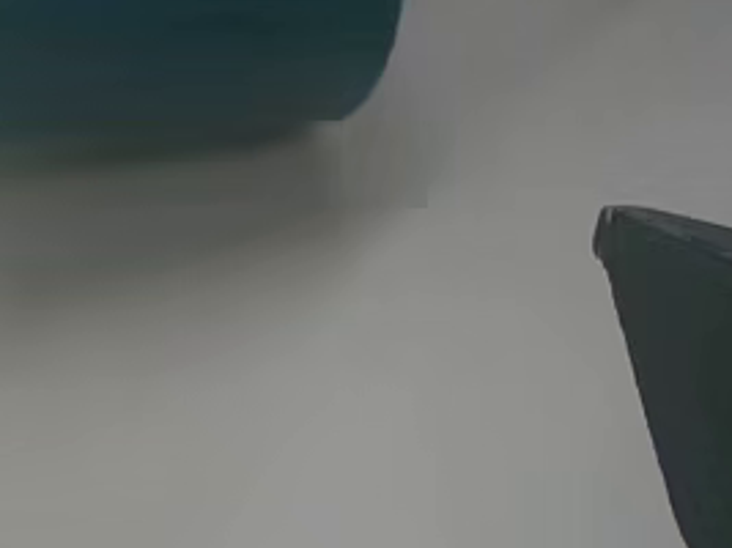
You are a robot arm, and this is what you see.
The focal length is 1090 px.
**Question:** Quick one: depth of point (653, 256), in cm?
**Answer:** About 9.8cm.

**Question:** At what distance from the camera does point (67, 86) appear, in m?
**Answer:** Around 0.195m.

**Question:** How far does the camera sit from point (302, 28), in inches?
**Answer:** The depth is 8.1in.

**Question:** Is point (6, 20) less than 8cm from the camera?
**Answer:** nope

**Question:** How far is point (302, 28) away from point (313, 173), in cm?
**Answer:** Somewhere around 5.2cm.

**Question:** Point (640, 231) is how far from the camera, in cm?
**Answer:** It's about 10.1cm away.

